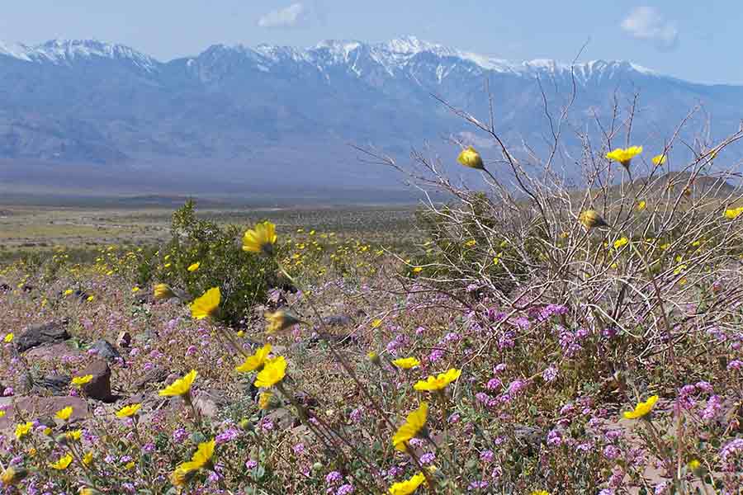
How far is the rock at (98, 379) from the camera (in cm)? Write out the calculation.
Edge pixels: (97, 358), (97, 400)
True span ≈ 28.0 cm
Span in pixels = 400 - 358 = 42 px
Focal length ≈ 710 px
Depth = focal length × true span / span in pixels = 710 × 28.0 / 42 = 473.3 cm
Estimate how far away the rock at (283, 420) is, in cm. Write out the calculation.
Edge pixels: (265, 416), (301, 424)
True span ≈ 19.0 cm
Span in pixels = √((301 - 265)² + (424 - 416)²) = 37 px
Depth = focal length × true span / span in pixels = 710 × 19.0 / 37 = 364.6 cm
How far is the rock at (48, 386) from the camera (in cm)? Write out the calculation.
Edge pixels: (31, 384), (69, 384)
True span ≈ 27.1 cm
Span in pixels = 69 - 31 = 38 px
Depth = focal length × true span / span in pixels = 710 × 27.1 / 38 = 506.3 cm
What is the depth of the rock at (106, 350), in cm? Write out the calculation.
Edge pixels: (90, 345), (121, 358)
True span ≈ 26.7 cm
Span in pixels = √((121 - 90)² + (358 - 345)²) = 34 px
Depth = focal length × true span / span in pixels = 710 × 26.7 / 34 = 557.6 cm
